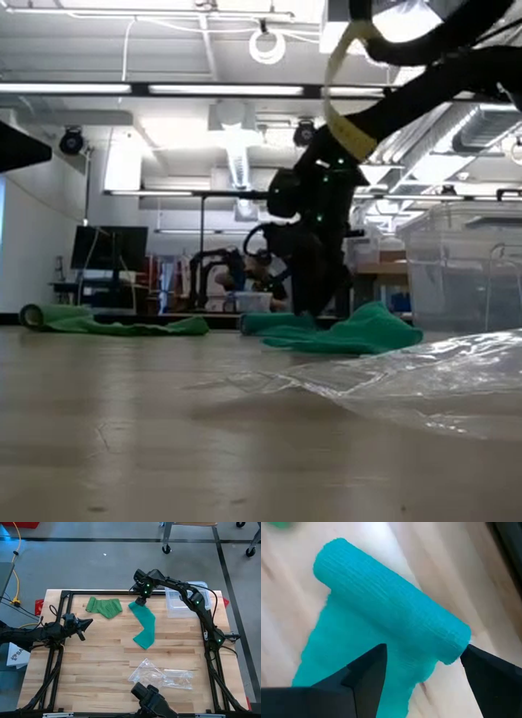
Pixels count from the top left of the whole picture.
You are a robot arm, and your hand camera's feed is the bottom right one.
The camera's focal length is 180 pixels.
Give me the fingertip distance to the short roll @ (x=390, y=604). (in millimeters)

37 millimeters

